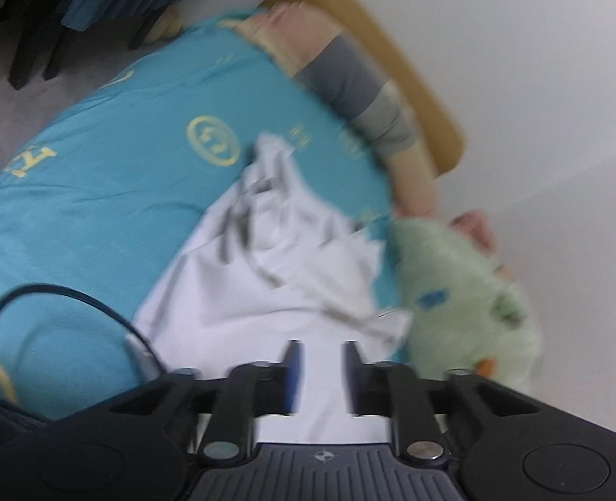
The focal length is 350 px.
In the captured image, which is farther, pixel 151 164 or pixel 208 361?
pixel 151 164

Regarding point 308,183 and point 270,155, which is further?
point 308,183

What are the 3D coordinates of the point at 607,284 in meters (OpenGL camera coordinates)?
(0.930, -0.102, -0.775)

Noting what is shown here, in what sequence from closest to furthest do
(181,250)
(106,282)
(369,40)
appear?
1. (106,282)
2. (181,250)
3. (369,40)

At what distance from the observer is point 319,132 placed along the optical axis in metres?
0.60

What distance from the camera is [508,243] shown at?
116.6 centimetres

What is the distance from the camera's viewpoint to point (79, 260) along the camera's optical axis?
21.2cm

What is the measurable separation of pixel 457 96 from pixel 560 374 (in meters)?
0.96

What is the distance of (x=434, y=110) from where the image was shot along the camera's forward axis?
1.00 metres

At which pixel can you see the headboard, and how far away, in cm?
[415, 95], 95.8 cm

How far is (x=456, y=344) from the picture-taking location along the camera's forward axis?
52.9cm

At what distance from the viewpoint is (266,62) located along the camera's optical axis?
0.56 m

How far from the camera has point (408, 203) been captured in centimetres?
81.1

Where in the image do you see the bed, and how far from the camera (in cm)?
[88, 202], 23.5 cm

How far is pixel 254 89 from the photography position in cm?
49.6

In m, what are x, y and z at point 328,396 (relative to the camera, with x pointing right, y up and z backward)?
(0.019, -0.147, -0.327)

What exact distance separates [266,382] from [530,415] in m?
0.07

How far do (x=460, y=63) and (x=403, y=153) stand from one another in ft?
1.69

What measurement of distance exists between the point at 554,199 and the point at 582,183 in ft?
0.49
